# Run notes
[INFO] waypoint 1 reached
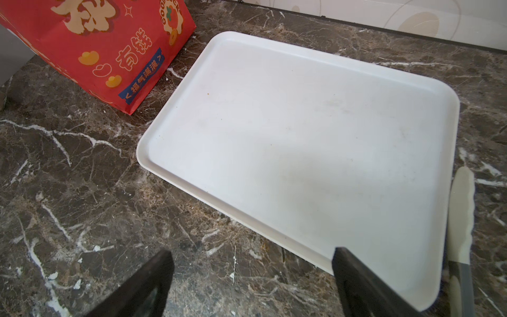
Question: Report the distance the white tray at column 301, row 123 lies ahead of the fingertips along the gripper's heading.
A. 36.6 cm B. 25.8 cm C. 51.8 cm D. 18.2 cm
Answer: D

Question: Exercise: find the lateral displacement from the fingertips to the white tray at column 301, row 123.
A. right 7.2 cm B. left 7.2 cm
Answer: A

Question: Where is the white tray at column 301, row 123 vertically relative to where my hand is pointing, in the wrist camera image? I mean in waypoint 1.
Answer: up 1.4 cm

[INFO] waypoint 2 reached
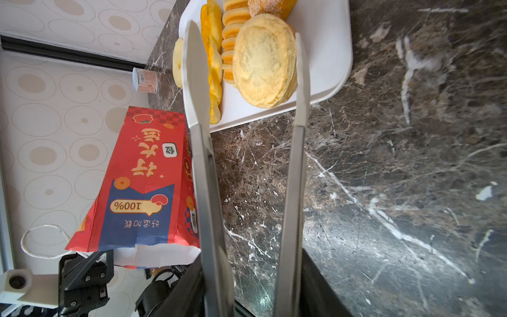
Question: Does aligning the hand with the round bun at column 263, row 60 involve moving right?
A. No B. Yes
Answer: B

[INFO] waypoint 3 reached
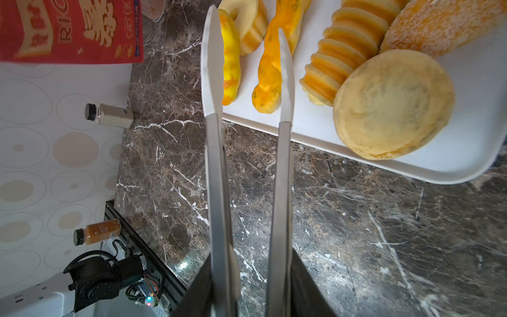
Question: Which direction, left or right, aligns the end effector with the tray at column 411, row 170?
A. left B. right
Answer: B

